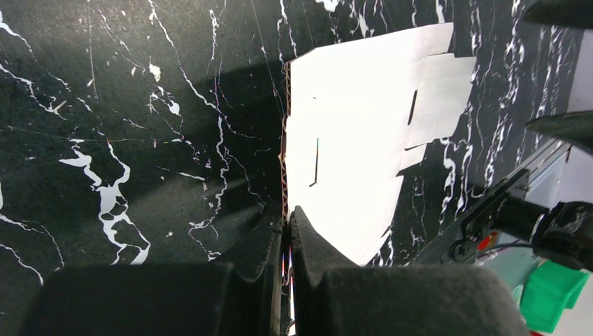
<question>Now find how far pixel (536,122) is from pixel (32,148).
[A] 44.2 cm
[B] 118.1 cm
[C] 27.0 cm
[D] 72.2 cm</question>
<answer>C</answer>
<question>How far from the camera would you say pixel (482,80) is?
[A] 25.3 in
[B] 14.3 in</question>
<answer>B</answer>
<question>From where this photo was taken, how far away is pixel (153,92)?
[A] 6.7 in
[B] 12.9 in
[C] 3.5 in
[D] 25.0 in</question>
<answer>A</answer>
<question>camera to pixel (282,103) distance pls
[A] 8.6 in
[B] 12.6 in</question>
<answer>A</answer>
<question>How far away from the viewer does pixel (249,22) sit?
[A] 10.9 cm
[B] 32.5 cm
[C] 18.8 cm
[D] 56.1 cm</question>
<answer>C</answer>
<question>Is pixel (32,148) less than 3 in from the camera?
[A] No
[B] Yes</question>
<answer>A</answer>
